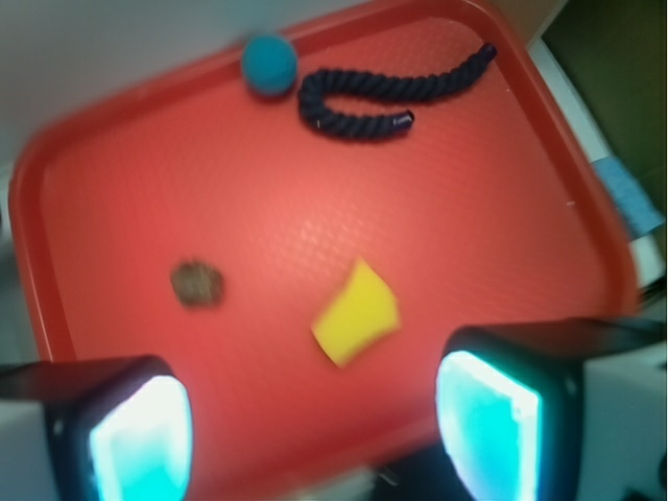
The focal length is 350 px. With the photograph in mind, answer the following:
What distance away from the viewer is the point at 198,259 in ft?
0.788

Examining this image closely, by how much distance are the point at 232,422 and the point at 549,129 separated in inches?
12.14

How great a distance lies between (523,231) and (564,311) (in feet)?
0.208

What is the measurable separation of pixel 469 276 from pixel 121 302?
24.4 cm

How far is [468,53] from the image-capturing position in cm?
26.5

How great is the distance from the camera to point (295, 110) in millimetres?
255

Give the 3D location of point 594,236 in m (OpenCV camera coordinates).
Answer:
(0.203, -0.014, 0.238)

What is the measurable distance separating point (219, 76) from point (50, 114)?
132mm

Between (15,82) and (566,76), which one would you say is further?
(566,76)

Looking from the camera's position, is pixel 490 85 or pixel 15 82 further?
pixel 490 85

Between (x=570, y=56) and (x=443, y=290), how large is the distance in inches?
8.98

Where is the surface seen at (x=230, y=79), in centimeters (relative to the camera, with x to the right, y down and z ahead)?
(-6.7, -13.4, 25.8)

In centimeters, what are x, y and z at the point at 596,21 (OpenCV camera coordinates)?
(21.5, -18.0, 23.2)

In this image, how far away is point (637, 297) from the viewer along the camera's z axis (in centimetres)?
22.4

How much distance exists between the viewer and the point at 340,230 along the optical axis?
24.2 centimetres

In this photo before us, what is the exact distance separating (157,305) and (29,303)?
8.9cm

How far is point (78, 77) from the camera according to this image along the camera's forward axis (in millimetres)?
230

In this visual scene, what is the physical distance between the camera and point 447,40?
0.266m

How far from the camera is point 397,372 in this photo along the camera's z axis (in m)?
0.228

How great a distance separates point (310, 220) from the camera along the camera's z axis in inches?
9.59
